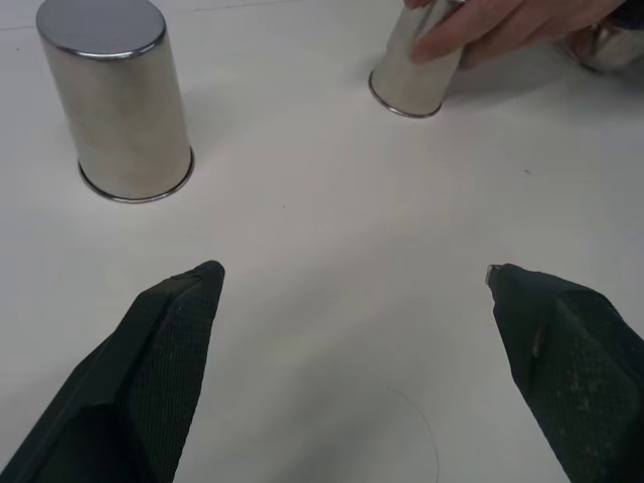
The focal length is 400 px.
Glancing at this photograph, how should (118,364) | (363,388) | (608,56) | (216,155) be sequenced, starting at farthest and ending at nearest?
(608,56) > (216,155) > (363,388) > (118,364)

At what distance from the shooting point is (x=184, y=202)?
0.712 ft

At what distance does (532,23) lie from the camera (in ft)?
0.791

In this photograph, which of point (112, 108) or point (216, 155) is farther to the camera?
point (216, 155)

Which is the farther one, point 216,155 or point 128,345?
point 216,155

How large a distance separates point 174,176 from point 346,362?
0.438ft

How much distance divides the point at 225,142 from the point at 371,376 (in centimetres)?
16.0

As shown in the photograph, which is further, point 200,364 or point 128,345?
point 200,364

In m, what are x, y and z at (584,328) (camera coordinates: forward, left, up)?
(0.065, -0.044, -0.014)

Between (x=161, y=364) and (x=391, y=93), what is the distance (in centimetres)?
26.0

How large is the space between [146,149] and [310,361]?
12.7cm

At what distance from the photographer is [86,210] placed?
203 millimetres

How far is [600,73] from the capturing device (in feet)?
1.267

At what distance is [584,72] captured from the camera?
380mm

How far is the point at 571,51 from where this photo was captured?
0.388 metres

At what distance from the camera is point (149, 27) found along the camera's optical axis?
0.162 meters

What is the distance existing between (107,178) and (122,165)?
0.047 ft

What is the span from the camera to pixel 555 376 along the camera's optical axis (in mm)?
72

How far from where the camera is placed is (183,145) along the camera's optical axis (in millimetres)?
210

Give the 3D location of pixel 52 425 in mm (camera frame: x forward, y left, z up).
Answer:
(55, 38, -26)

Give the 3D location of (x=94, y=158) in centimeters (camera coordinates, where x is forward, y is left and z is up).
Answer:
(19.1, 11.1, 4.1)

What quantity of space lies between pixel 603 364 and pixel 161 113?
0.186 m

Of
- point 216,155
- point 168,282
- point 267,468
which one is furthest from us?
point 216,155
